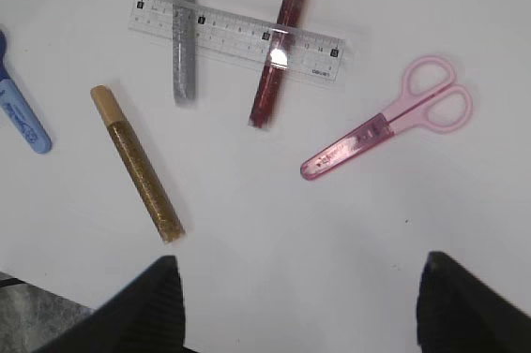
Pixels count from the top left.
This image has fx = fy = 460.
Before grasping the pink scissors located at <389, 132>, should you move the gripper right?
A. No
B. Yes
B.

Forward gap along the tool axis between gripper tips and the pink scissors located at <389, 132>?
A. 19.1 centimeters
B. 36.2 centimeters
A.

